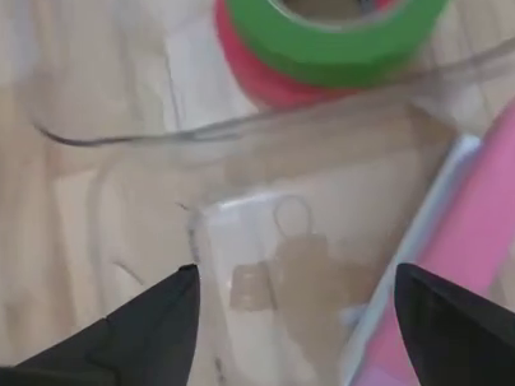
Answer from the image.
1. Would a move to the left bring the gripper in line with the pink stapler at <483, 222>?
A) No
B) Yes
A
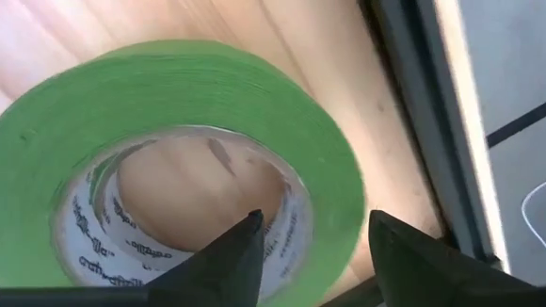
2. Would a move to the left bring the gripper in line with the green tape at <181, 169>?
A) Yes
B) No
A
